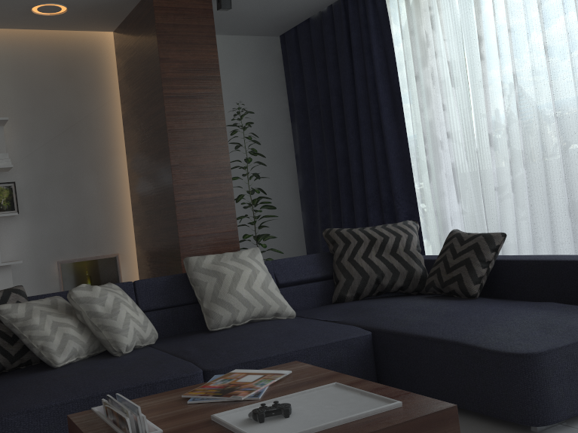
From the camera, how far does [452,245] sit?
12.1ft

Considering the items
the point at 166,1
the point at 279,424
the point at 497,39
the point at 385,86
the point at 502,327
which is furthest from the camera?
the point at 385,86

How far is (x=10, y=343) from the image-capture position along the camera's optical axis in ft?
9.60

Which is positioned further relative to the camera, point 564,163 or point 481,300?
point 564,163

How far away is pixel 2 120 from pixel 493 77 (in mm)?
3510

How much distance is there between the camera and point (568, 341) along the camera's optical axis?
2462mm

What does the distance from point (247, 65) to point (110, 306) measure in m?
3.57

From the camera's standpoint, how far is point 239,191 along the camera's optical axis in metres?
5.99

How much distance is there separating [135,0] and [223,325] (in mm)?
2702

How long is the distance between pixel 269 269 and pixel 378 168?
1721mm

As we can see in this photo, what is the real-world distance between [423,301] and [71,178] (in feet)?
10.6

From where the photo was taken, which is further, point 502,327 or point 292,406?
point 502,327

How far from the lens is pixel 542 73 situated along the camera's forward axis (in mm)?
3939

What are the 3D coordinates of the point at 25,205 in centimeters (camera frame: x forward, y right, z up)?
(520, -208, 8)

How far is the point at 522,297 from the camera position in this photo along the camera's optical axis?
3.40 meters

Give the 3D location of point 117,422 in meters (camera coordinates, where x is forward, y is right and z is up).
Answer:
(1.83, -0.47, -0.56)

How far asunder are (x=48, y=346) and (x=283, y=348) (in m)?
1.00

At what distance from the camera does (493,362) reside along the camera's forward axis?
2.48 metres

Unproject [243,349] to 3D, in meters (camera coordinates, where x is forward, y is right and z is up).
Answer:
(2.88, -0.20, -0.57)

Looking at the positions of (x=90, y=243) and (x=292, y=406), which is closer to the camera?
(x=292, y=406)

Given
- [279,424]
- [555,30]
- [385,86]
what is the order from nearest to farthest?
[279,424]
[555,30]
[385,86]

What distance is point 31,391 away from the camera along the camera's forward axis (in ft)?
8.12

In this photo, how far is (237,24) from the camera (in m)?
5.72
